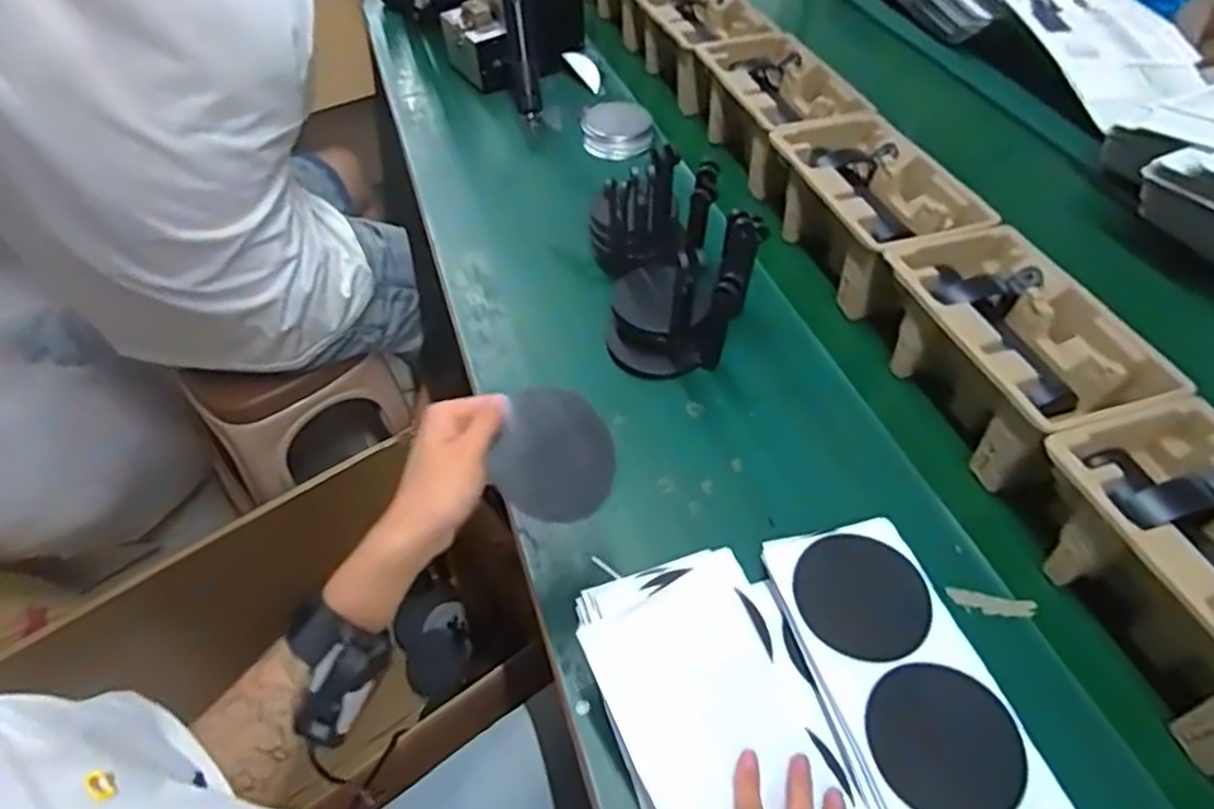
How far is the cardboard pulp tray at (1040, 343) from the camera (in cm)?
64.1
